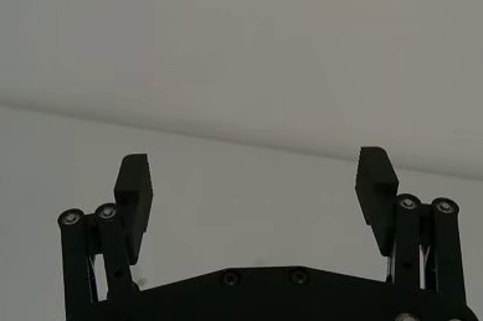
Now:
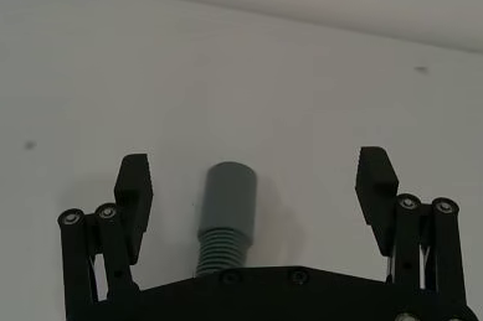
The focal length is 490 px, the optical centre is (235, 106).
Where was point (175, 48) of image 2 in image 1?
[258, 196]
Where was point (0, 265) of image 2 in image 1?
out of view
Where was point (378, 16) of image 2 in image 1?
[446, 162]
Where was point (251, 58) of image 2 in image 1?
[329, 205]
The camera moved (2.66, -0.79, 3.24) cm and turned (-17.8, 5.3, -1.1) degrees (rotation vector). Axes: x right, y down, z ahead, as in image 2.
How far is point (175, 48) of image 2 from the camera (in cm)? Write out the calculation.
Match in image 1: (258, 196)
Lens distortion: small
With the camera's turn undone = (258, 196) rotated by (17.8, -5.3, 1.1) degrees = (212, 42)
Shift in x = 212 - 175 = 37 px
Pixels from centre = 212 - 235 = -23 px
Depth = (focal length * move right - pixels from centre * move ahead) / shift = (490 * 2.66 - (-23) * 3.24) / 37 = (1303.4 - (-74.52)) / 37 = 1377.92 / 37 = 37.2 cm
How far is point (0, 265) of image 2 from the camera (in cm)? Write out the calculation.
Match in image 1: out of view, so can't triangulate
Depth ≈ 25.8 cm
